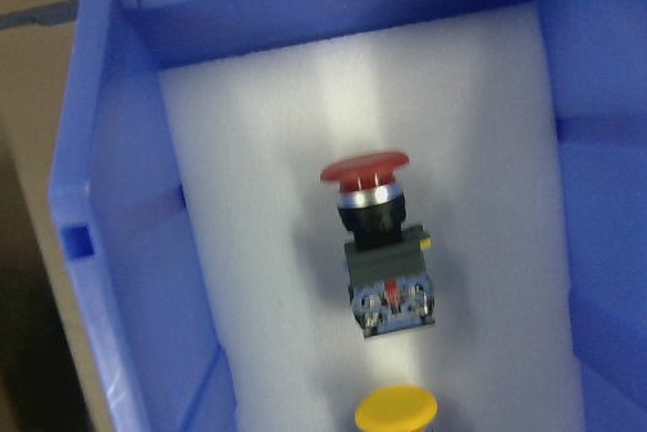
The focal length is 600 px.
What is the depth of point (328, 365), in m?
0.30
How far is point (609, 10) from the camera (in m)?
0.21
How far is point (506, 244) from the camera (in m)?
0.28
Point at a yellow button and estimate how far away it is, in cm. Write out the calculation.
Location: (396, 412)
Opposite edges: (356, 412), (436, 412)
Size in the image = 436 − 356 = 80 px
Actual size ≈ 3.7 cm
Distance from the camera = focal length × actual size ÷ size in the image = 600 × 3.7 ÷ 80 = 27.8 cm
